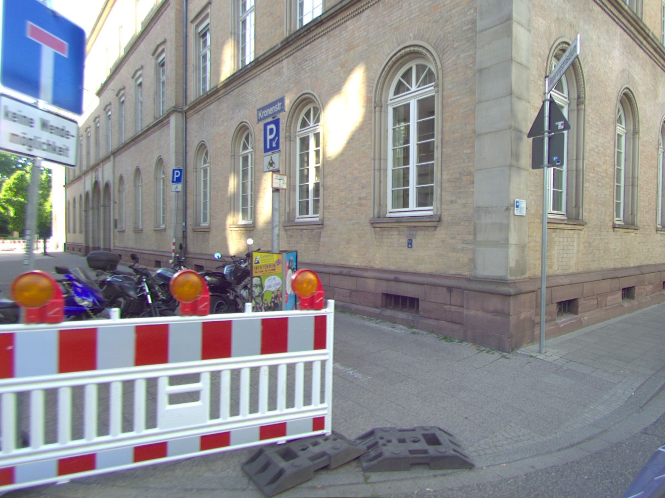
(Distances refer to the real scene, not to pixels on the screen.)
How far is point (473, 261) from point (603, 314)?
3.34m

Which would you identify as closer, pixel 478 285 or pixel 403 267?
pixel 478 285

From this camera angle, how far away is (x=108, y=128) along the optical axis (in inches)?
118

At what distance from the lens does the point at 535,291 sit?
5.77m

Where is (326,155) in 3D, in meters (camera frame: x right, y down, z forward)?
(-0.11, -1.89, 8.67)

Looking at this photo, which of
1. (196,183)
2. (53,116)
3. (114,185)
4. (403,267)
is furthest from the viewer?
(114,185)

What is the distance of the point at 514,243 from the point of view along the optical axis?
18.2ft

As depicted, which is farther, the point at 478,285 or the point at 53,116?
the point at 478,285

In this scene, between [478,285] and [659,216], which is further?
[659,216]

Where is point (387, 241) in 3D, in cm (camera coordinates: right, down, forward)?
(99, -13, 734)

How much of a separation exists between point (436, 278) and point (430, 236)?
2.13ft

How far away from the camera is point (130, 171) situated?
1996 cm

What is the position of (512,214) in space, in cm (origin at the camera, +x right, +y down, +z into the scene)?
(243, -45, 550)

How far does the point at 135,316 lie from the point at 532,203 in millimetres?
5900

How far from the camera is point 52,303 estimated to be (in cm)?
450

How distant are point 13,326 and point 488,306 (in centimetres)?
572

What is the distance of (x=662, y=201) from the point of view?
432 inches

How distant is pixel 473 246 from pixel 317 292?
12.7ft

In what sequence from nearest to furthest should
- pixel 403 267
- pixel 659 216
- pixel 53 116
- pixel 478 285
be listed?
pixel 53 116 < pixel 478 285 < pixel 403 267 < pixel 659 216

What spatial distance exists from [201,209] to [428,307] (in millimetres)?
10385

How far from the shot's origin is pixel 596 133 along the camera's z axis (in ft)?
24.1

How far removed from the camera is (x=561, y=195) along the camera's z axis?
23.3ft

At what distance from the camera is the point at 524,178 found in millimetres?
5653
